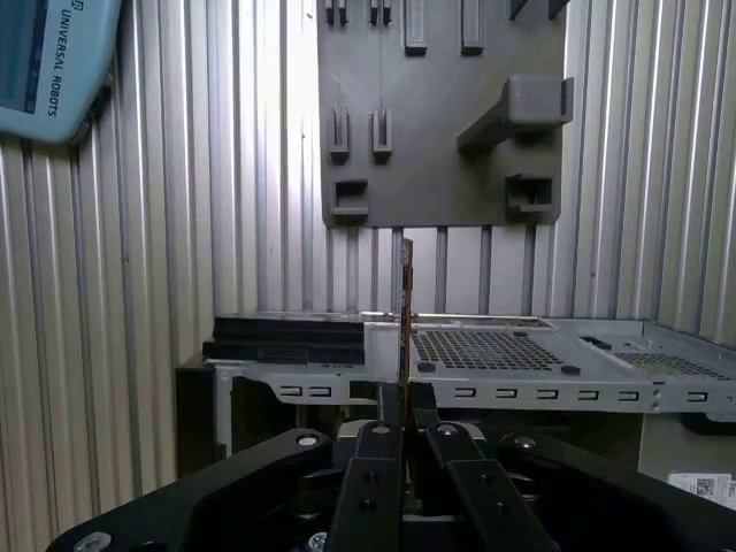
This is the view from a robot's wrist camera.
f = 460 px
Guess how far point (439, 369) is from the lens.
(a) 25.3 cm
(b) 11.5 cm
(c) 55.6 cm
a

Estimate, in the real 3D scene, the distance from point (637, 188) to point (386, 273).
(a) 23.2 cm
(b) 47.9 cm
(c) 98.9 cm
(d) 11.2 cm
a

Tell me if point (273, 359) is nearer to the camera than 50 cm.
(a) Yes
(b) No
a

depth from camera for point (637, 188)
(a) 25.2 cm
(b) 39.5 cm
b

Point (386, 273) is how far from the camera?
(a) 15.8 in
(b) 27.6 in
a

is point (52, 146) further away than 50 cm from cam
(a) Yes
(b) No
b

